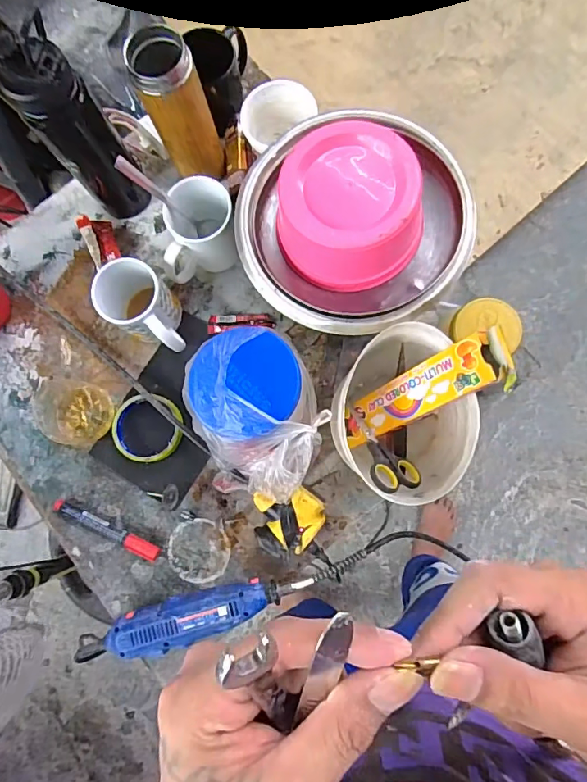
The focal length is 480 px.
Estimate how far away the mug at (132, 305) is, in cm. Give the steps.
Edges: (90, 296), (185, 344)
Real size across the line of sight ≈ 13.2 cm
Size in the image = √((185 − 90)² + (344 − 296)²) = 106 px
Distance = focal length × real size ÷ size in the image = 480 × 13.2 ÷ 106 = 59.8 cm
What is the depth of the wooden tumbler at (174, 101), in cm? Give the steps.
Edges: (146, 25), (199, 175)
Real size across the line of sight ≈ 18.6 cm
Size in the image = √((199 − 146)² + (175 − 25)²) = 159 px
Distance = focal length × real size ÷ size in the image = 480 × 18.6 ÷ 159 = 56.2 cm
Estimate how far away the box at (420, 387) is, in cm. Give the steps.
Edges: (344, 417), (511, 355)
Real size across the line of sight ≈ 18.5 cm
Size in the image = √((511 − 344)² + (417 − 355)²) = 178 px
Distance = focal length × real size ÷ size in the image = 480 × 18.5 ÷ 178 = 49.9 cm
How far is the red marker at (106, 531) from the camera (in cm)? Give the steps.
Edges: (55, 502), (159, 557)
Real size across the line of sight ≈ 14.8 cm
Size in the image = √((159 − 55)² + (557 − 502)²) = 118 px
Distance = focal length × real size ÷ size in the image = 480 × 14.8 ÷ 118 = 60.2 cm
